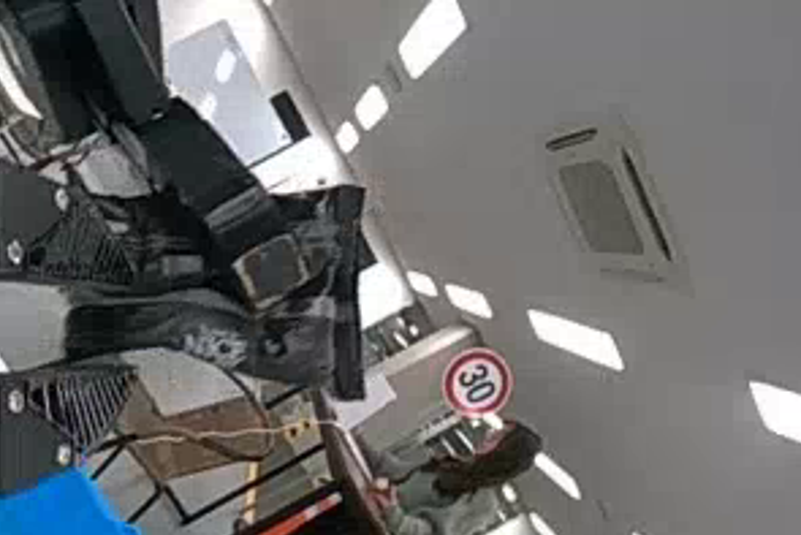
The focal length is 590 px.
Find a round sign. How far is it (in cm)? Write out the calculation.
Position in the image: (479, 376)
Edges: (443, 382), (511, 382)
Apparent size = 511 - 443 = 68 px
Real size ≈ 42.3 cm
Depth = focal length · real size / apparent size = 590 · 42.3 / 68 = 367.0 cm
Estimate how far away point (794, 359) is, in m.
2.467
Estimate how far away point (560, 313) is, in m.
4.320
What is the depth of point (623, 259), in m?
3.267
